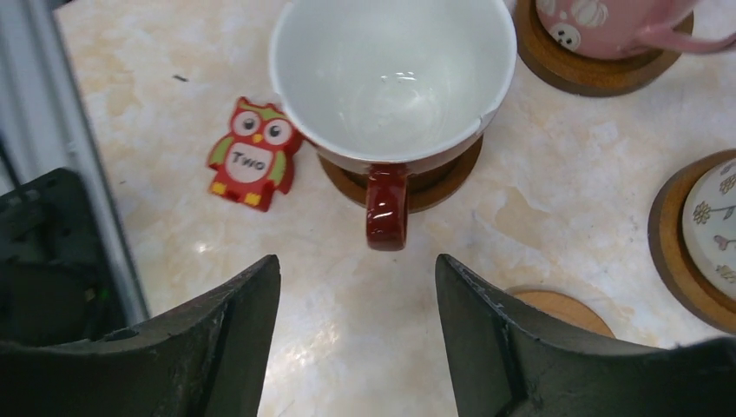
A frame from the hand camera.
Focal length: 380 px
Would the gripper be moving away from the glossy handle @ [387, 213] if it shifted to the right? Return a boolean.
False
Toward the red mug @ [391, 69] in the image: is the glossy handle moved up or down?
Up
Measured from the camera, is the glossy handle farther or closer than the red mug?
Closer
